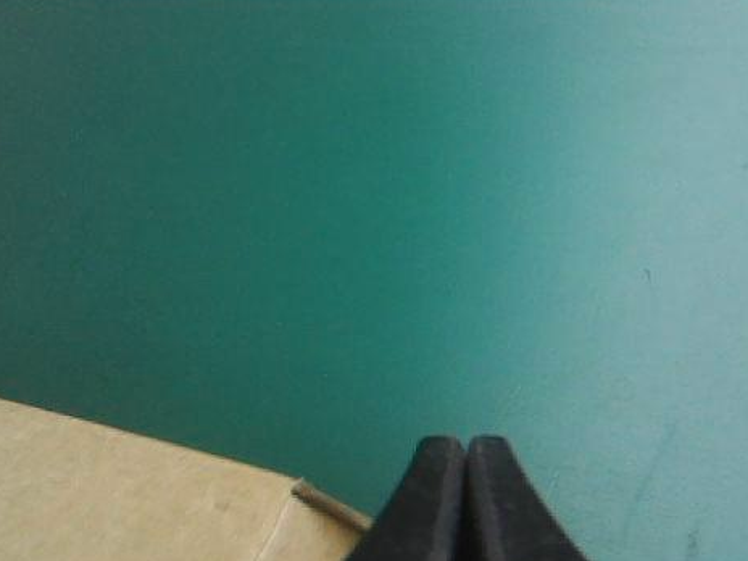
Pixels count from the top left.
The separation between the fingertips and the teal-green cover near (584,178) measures 15 inches.
